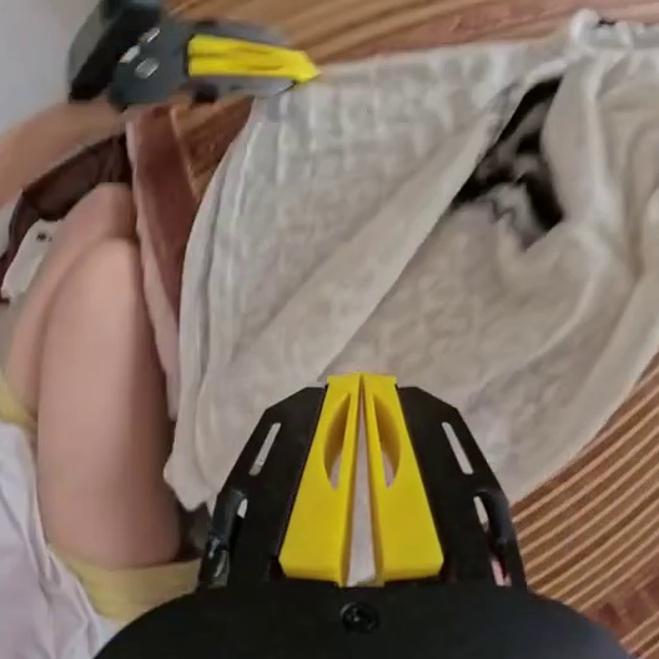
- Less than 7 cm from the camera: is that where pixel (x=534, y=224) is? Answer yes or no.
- no
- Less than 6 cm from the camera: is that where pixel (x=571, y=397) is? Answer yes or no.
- no
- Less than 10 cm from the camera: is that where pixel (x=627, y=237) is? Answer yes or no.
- no
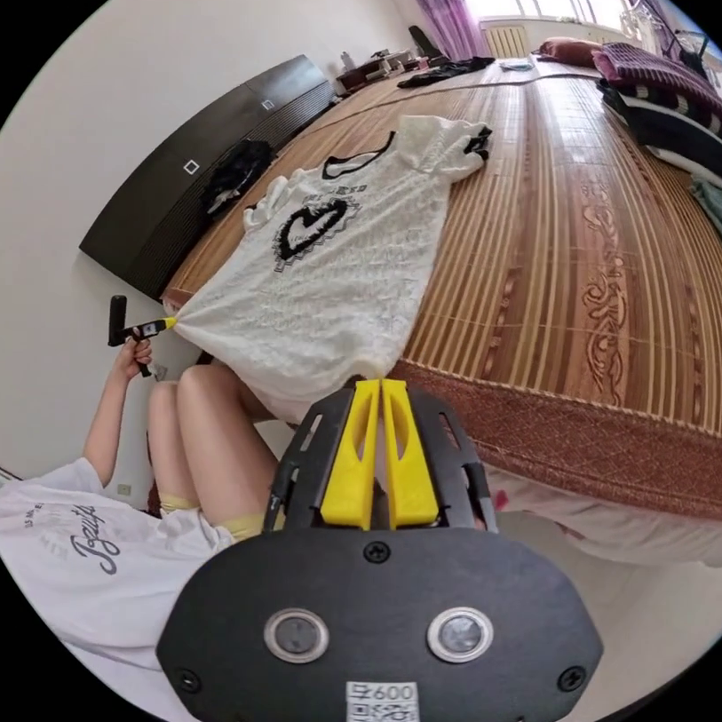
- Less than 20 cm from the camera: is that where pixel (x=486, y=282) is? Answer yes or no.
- no
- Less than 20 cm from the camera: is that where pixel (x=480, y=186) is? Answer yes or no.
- no
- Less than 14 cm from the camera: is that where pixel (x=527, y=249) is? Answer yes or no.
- no
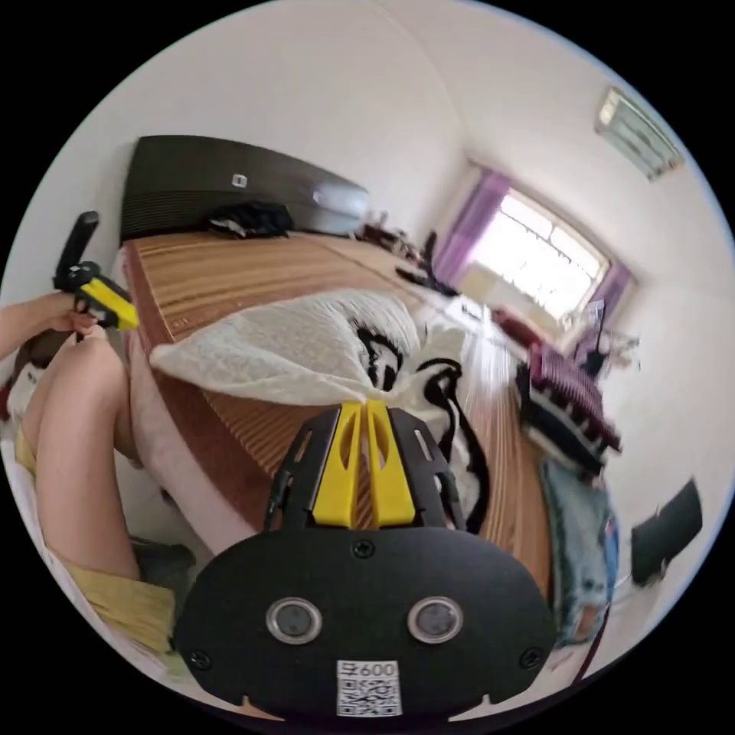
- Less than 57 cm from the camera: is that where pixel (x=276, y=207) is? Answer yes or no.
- no
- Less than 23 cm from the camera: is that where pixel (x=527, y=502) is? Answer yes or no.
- no
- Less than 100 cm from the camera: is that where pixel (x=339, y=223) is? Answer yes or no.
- no
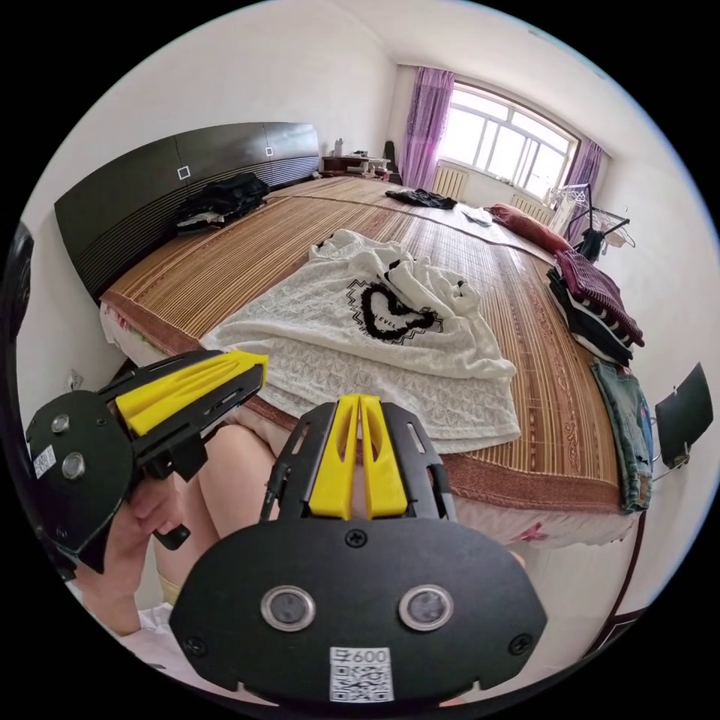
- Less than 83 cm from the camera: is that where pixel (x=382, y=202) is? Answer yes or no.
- no
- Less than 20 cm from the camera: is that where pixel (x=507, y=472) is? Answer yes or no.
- no
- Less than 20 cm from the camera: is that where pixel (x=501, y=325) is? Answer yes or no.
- no
